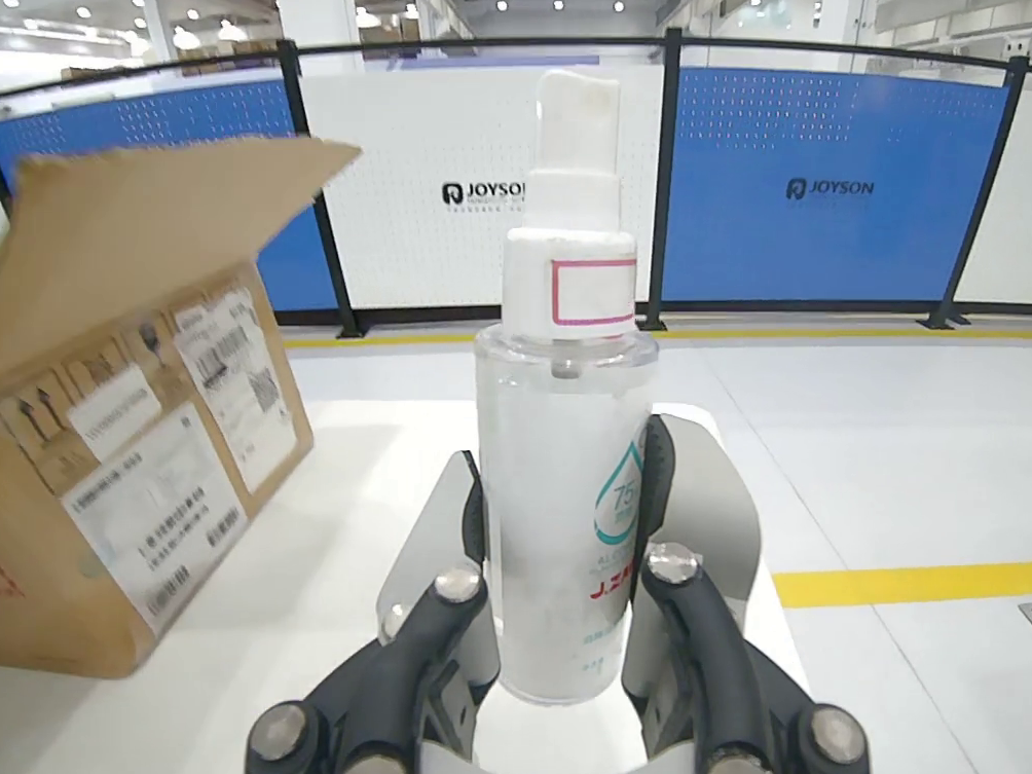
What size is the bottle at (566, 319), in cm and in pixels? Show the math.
True span ≈ 13.5 cm
Opposite edges: (566, 71), (566, 703)
Span in the image = 703 − 71 = 632 px
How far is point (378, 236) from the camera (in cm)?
228.3
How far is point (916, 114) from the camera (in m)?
1.996
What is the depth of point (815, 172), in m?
2.143
